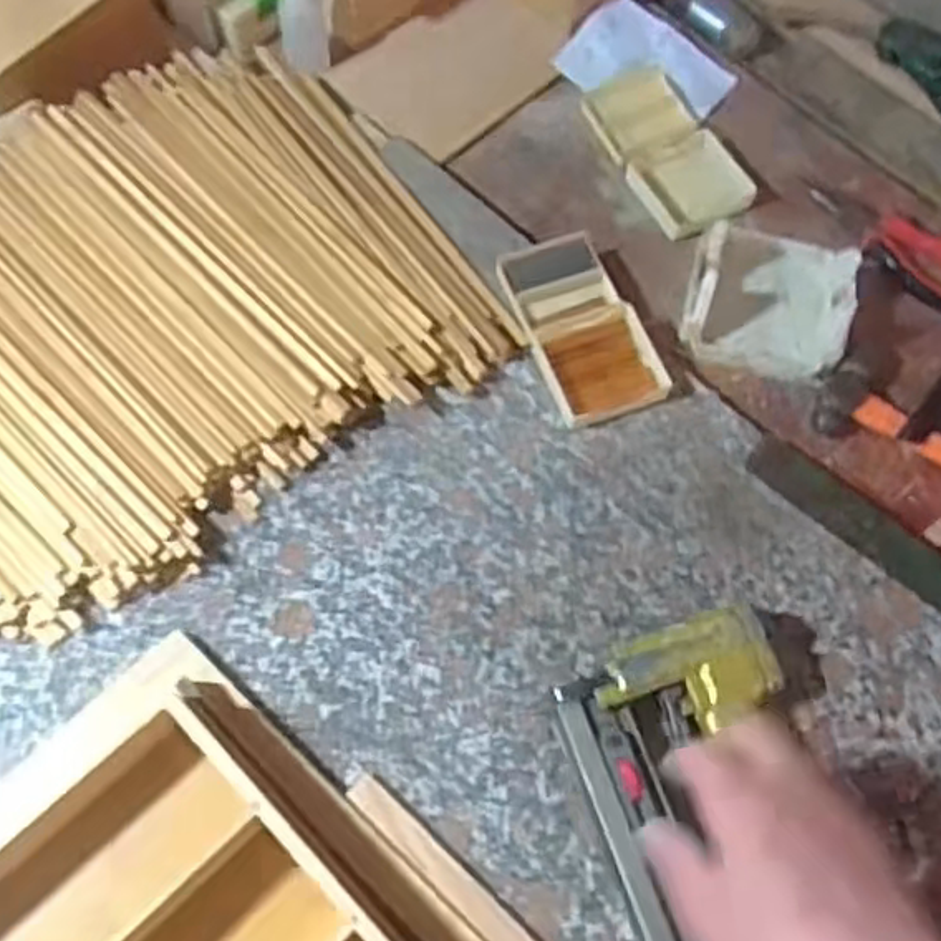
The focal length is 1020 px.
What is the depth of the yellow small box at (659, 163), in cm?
80.1
